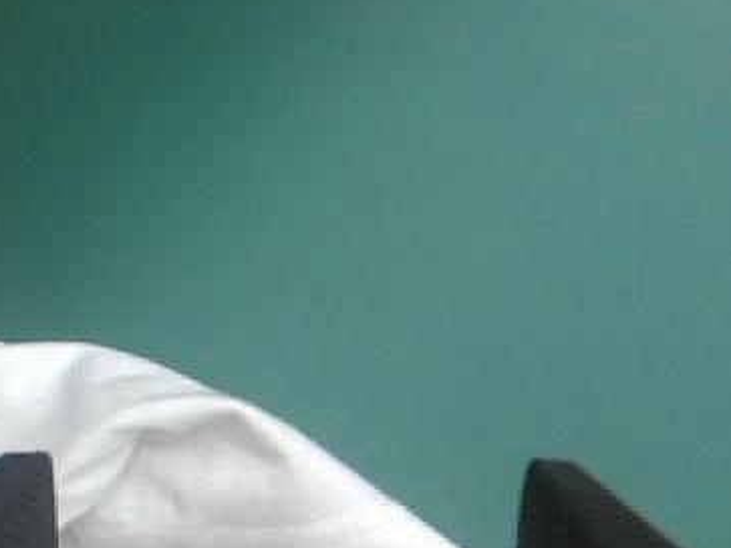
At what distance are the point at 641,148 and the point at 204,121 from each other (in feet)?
0.466

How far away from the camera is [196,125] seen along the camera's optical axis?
0.320 metres

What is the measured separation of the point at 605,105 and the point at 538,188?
0.040 metres

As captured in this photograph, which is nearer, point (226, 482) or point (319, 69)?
point (226, 482)

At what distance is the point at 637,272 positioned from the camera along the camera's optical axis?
0.314 m

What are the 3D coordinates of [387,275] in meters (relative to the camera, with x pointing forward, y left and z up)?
(0.305, -0.007, 0.000)

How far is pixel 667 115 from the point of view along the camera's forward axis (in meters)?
0.339

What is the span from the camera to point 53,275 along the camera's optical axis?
0.964ft

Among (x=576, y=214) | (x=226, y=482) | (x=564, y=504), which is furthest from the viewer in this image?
(x=576, y=214)

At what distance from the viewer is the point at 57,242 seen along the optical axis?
0.298 m

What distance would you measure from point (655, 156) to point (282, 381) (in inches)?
5.62

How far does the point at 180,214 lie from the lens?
306 mm

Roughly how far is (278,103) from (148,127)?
0.044 meters

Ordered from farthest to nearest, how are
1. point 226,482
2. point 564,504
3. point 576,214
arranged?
point 576,214 → point 226,482 → point 564,504

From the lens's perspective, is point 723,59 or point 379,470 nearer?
point 379,470

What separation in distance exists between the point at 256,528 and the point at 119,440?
42 millimetres

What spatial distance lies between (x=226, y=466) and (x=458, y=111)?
0.145 m

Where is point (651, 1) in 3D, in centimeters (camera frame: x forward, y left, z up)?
(35.8, -9.9, 9.5)

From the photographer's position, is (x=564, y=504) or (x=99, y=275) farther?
(x=99, y=275)

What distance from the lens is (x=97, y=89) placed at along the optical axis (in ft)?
1.054

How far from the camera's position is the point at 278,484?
9.97 inches

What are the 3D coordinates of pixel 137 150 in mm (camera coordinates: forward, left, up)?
(314, 73, 40)

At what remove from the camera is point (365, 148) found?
32.2 cm
